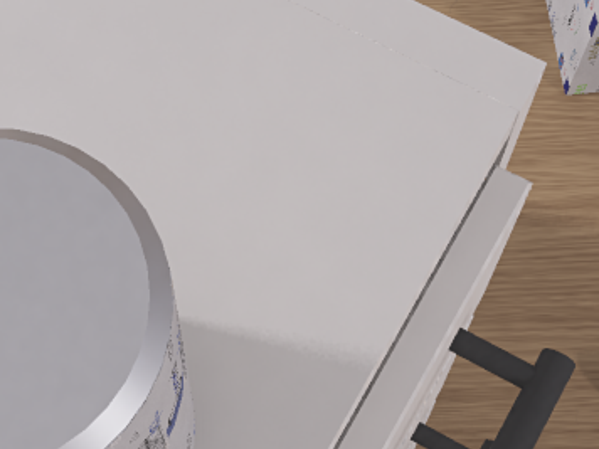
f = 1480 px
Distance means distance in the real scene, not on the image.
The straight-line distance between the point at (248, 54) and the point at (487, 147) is 2.8 inches.
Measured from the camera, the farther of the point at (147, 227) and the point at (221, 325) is the point at (221, 325).
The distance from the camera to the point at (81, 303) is 10.7 inches.
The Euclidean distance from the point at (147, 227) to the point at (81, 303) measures 0.8 inches.
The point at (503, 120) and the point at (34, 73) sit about 5.1 inches from each other.
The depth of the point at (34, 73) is 16.2 inches.
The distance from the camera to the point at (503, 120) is 16.1 inches.
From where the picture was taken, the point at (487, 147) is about 16.0 inches away.
